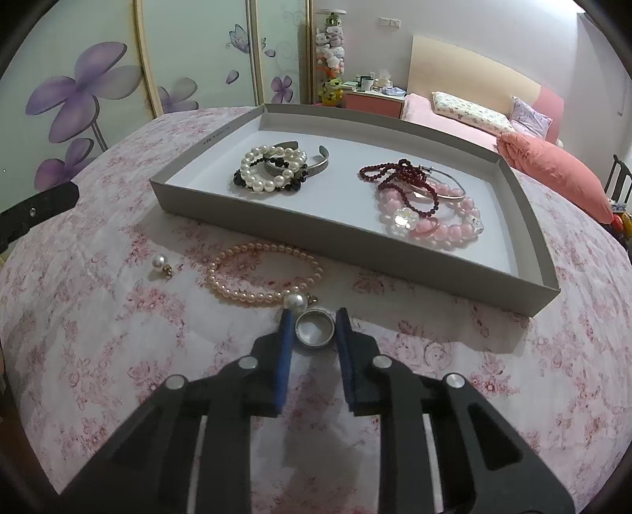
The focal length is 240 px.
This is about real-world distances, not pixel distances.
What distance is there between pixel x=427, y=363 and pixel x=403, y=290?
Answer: Approximately 4.7 centimeters
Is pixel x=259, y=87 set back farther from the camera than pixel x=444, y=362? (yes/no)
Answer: Yes
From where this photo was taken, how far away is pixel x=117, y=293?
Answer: Approximately 13.6 centimeters
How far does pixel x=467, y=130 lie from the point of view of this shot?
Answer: Approximately 113.1 centimeters
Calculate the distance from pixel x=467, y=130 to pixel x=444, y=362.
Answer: Approximately 159.0 centimeters
